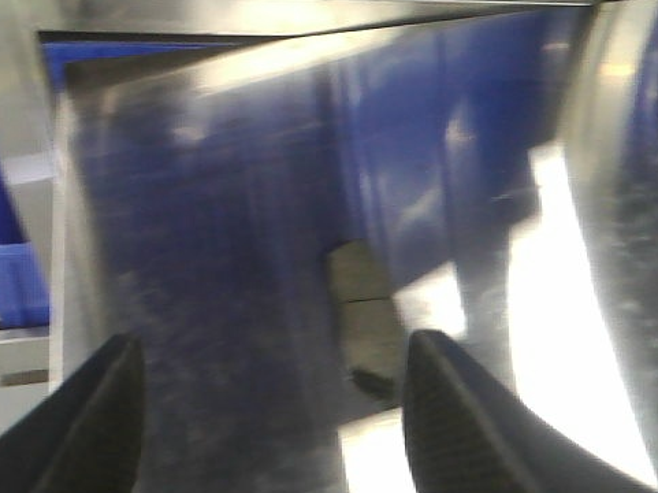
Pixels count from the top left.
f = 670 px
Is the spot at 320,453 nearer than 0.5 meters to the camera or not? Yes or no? Yes.
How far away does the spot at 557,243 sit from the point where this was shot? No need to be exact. 0.44 meters.
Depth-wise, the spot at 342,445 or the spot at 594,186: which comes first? The spot at 342,445.
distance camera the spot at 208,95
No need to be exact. 0.54 meters.
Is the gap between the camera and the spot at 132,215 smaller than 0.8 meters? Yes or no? Yes.
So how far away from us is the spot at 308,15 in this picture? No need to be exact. 0.61 meters.
